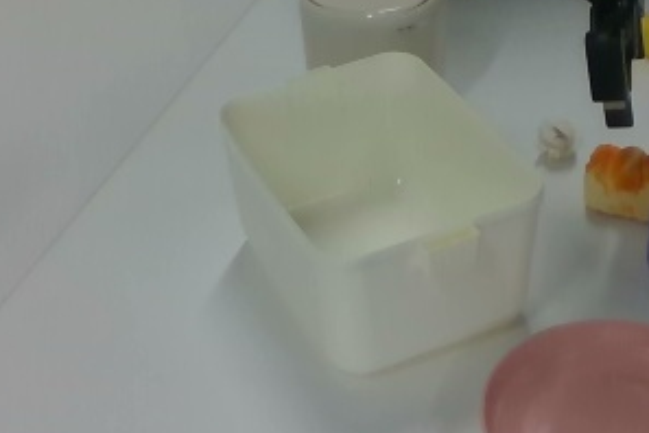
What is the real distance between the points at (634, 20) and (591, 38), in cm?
5.2
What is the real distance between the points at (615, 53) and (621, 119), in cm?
7.6
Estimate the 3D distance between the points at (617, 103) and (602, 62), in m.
0.054
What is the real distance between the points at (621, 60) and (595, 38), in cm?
2.6
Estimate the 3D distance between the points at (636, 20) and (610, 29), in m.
0.039
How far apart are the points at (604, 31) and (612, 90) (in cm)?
4.8
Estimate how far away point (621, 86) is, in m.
1.013
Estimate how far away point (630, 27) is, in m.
1.031
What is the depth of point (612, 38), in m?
0.995
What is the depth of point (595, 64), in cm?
100.9
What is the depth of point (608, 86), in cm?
102.7
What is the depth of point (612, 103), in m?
1.050
